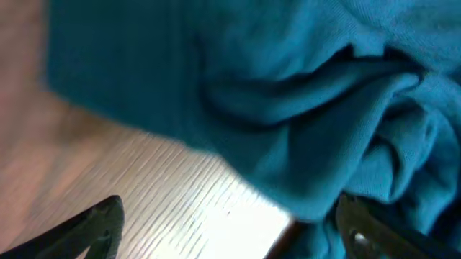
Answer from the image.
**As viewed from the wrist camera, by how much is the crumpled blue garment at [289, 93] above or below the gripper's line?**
3.4 cm up

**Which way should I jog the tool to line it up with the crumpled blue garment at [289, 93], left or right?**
Right

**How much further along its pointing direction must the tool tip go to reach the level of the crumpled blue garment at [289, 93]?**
5.7 cm

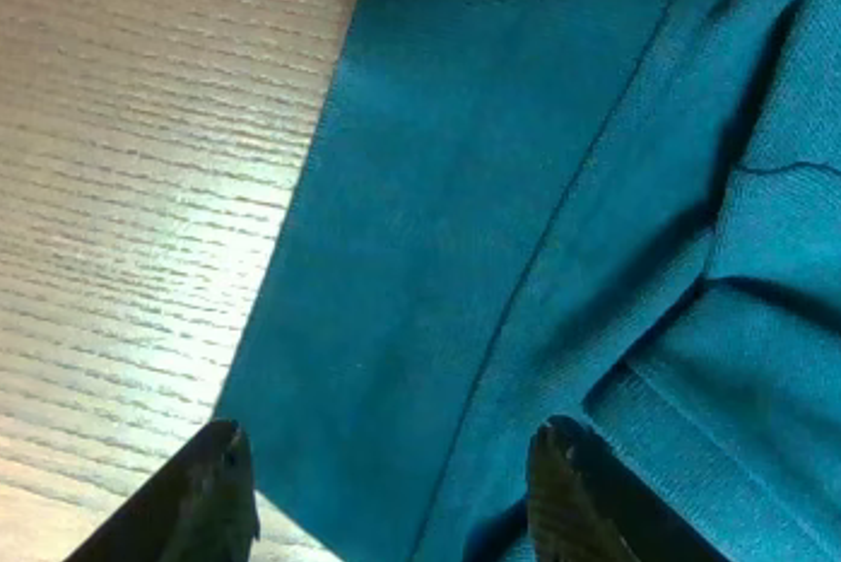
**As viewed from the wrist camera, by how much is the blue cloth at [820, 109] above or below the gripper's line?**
0.5 cm up

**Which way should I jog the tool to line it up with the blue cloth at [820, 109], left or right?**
Right

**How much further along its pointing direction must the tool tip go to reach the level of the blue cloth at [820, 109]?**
10.6 cm

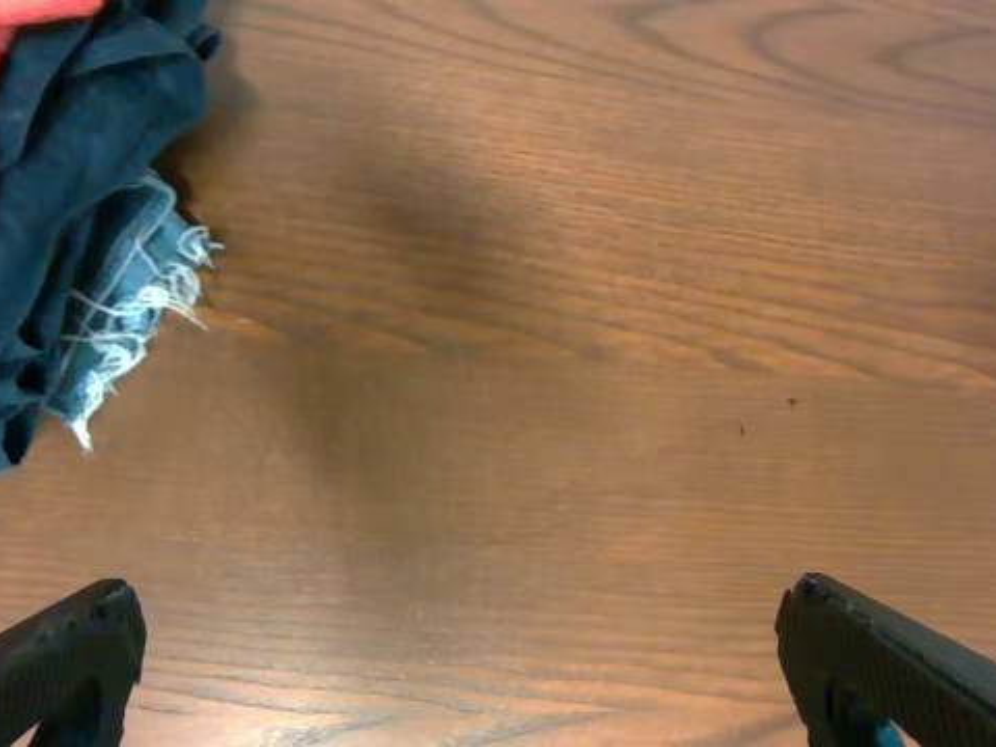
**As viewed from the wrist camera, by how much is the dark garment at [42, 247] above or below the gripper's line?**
0.3 cm up

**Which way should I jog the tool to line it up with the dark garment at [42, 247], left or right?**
Left

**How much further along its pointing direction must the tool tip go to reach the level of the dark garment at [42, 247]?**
18.0 cm

